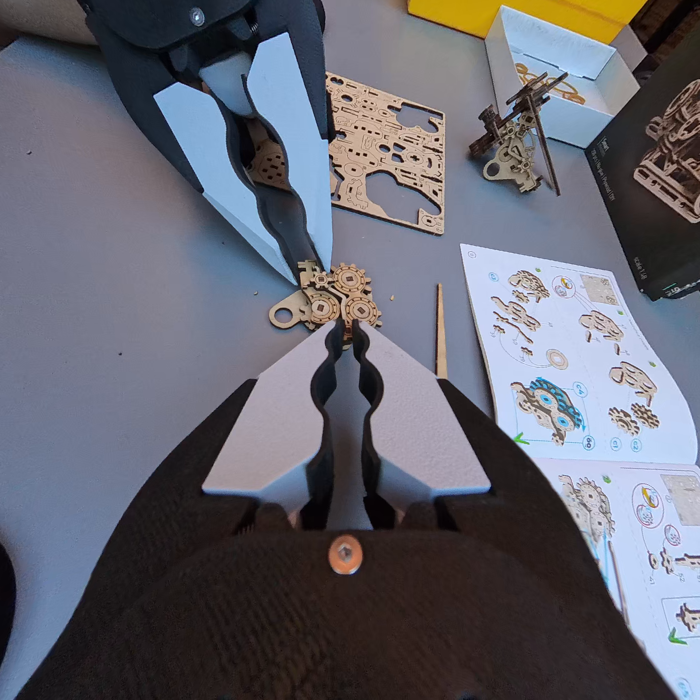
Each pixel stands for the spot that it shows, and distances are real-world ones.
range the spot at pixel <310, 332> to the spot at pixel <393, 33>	403 mm
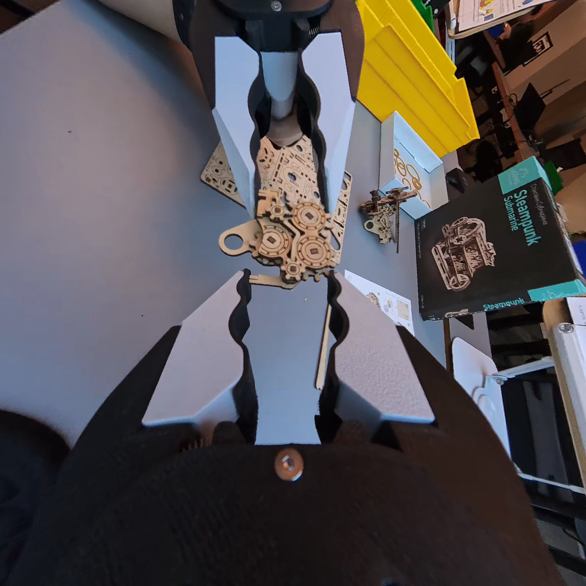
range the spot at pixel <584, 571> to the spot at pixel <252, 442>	1959 mm
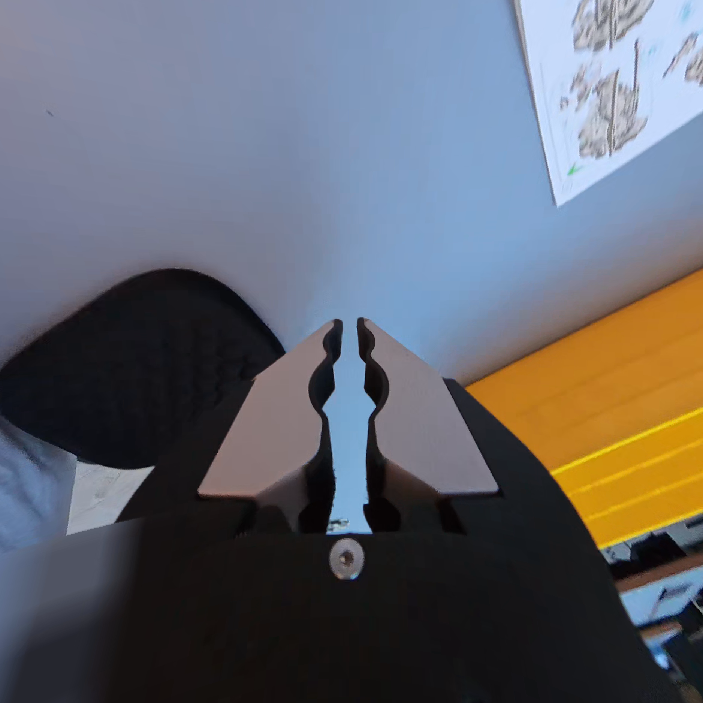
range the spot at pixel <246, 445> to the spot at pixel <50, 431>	232 mm
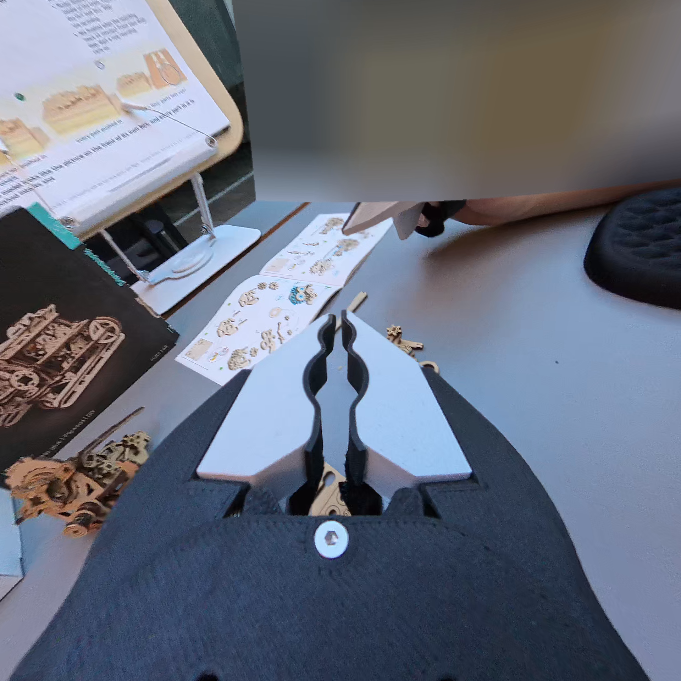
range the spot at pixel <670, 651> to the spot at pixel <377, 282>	275 mm
